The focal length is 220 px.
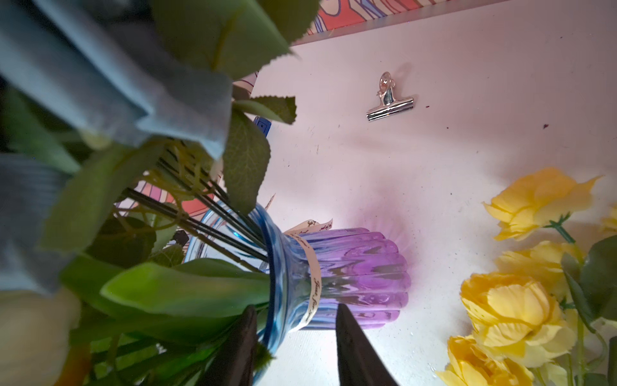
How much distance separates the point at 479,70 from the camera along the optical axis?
0.252 meters

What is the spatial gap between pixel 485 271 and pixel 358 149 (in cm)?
20.4

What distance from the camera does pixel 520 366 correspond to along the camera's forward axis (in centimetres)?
15.7

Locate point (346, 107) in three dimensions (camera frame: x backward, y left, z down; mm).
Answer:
(-366, -80, -135)

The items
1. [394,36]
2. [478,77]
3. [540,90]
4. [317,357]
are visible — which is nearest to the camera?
[540,90]

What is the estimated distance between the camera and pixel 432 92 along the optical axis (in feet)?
0.920

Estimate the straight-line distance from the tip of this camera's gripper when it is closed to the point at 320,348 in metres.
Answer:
0.263

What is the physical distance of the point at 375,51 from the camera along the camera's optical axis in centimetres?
35.1

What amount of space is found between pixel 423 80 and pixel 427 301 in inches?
10.24

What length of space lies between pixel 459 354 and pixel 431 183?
0.160m

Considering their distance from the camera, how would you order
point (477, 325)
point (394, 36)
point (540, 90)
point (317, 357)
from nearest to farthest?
point (477, 325) < point (540, 90) < point (317, 357) < point (394, 36)

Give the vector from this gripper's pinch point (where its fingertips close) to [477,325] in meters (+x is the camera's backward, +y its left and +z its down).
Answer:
(-0.072, -0.137, 0.045)

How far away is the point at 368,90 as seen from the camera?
0.346 m

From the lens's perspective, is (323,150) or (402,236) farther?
(323,150)

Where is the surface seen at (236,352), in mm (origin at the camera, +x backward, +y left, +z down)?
(-62, 18, 43)

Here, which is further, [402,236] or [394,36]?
[394,36]

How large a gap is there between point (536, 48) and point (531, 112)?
2.60 inches

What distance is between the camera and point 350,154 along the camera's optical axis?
0.343 meters

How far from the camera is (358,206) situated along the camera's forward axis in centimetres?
31.4

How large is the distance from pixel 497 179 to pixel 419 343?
0.592 ft

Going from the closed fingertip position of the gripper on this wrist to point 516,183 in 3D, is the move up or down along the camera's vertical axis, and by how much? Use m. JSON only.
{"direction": "up", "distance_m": 0.057}

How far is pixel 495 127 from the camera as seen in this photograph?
23.1 cm

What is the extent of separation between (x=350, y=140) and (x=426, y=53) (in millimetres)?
146

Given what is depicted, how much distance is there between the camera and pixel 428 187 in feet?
0.854

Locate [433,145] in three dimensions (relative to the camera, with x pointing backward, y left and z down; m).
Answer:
(-0.266, -0.166, -0.055)
